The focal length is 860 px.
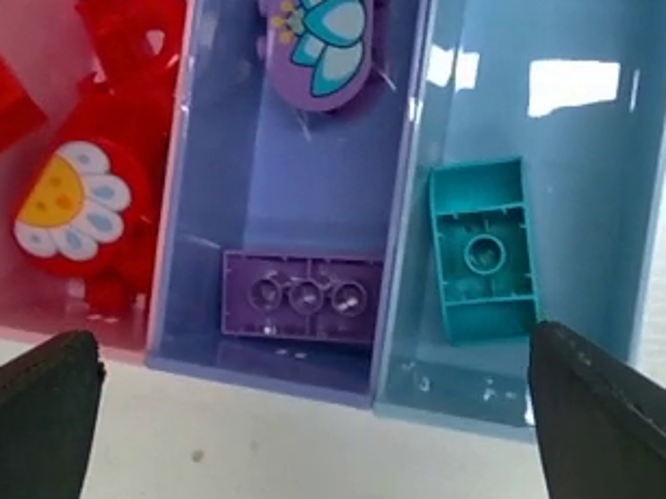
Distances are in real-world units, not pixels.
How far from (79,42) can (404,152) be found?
155mm

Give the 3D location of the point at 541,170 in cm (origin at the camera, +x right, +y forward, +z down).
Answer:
(7.7, 31.5, -2.9)

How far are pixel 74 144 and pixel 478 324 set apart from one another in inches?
5.81

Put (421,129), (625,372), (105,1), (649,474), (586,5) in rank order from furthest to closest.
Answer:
(105,1), (586,5), (421,129), (625,372), (649,474)

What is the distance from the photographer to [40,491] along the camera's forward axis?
12.1 centimetres

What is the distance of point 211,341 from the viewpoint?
30.8cm

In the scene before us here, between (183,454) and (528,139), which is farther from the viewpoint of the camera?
(183,454)

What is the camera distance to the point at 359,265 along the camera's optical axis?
0.312 m

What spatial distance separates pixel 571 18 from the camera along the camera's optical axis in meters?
0.311

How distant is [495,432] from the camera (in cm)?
25.2

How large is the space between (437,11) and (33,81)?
15.2 centimetres

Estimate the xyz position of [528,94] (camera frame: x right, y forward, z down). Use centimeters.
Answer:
(7.2, 31.6, -5.8)

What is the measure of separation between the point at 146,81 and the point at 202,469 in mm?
157

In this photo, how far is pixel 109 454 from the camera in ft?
1.182

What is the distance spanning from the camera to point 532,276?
274mm

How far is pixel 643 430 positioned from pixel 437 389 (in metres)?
0.193

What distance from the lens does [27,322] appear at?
0.293m

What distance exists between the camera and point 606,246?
12.22 inches

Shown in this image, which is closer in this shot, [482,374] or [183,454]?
[482,374]

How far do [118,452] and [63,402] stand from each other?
241 mm

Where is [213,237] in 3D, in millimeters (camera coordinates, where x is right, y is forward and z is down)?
(-43, 311, -4)

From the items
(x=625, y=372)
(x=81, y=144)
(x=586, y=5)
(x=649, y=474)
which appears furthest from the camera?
(x=586, y=5)
